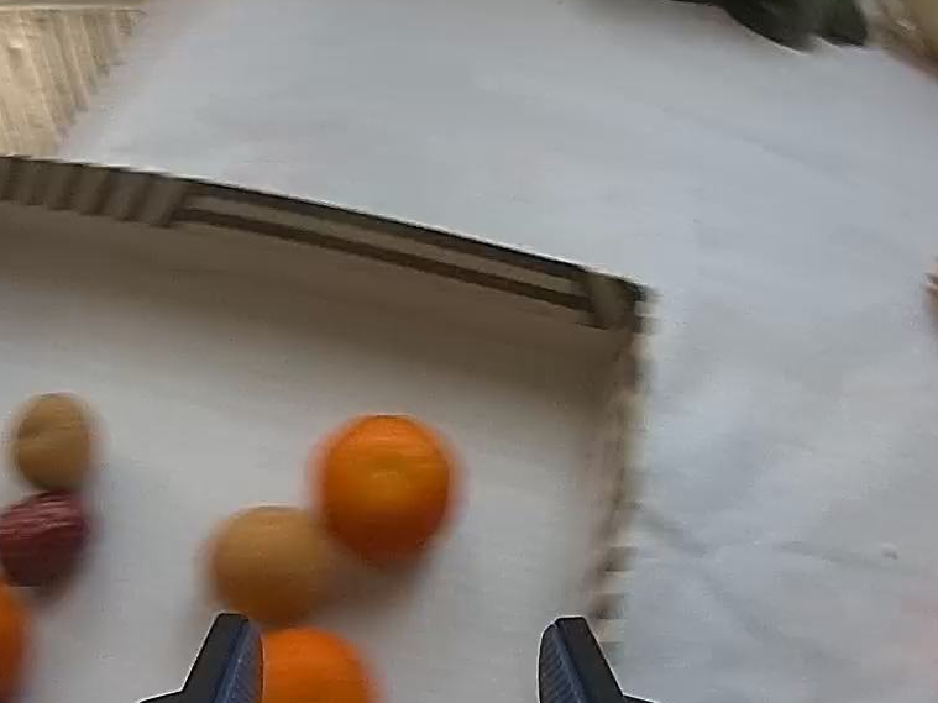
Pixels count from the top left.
Quick check: width of the orange at (x=386, y=486)? Roughly is fine. Say it as you would aloud.
Answer: three centimetres
What's the camera's distance to the orange at (x=386, y=486)? Roughly is fine. Say it as you would aloud.
Answer: sixteen centimetres
